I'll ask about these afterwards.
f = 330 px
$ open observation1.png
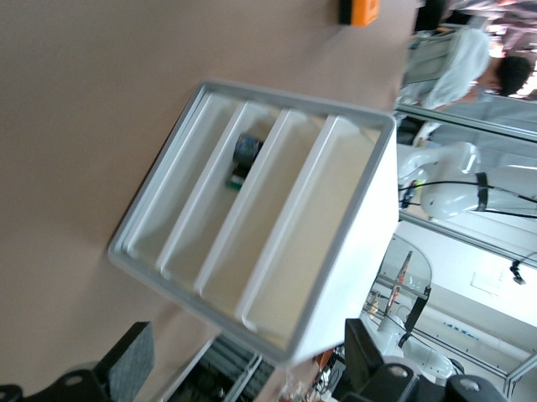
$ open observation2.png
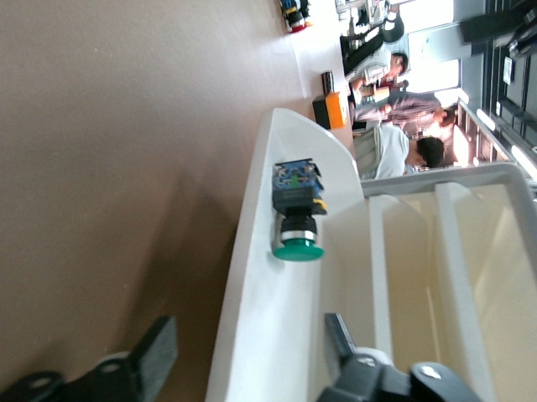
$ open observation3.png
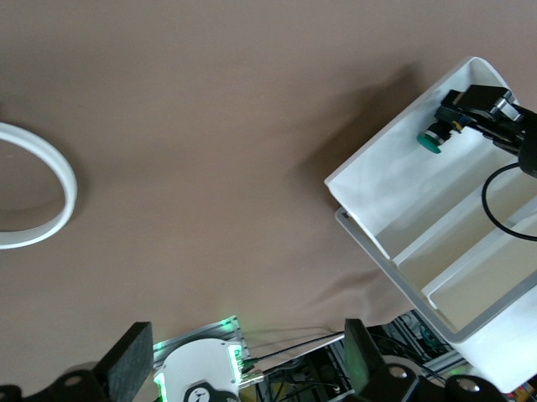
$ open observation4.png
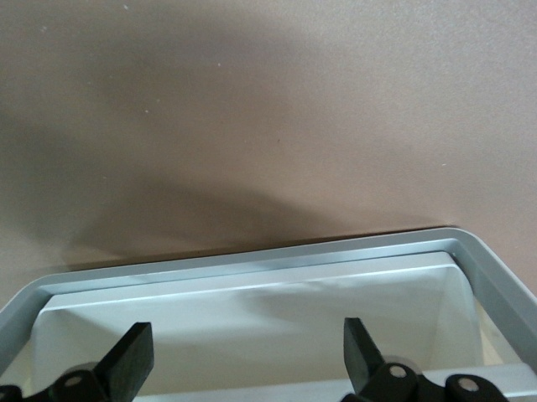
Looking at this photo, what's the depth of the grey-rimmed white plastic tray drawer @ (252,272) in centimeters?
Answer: 20.5 cm
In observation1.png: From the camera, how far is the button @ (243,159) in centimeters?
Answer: 45.5 cm
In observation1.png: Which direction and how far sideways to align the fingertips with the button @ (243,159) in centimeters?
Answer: Left 2.8 cm
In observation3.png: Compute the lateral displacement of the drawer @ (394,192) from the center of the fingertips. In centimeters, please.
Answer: Right 21.0 cm
